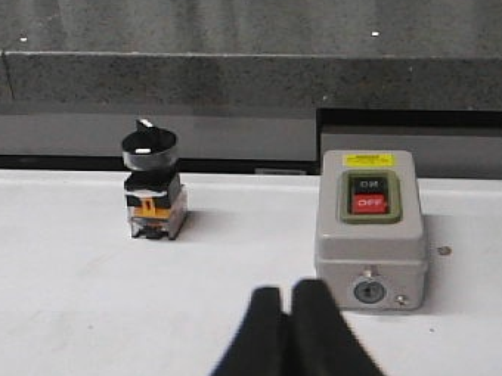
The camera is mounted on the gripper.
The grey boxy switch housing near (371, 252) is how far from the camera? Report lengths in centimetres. About 37.8 cm.
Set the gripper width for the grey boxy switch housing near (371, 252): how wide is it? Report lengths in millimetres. About 56 mm.
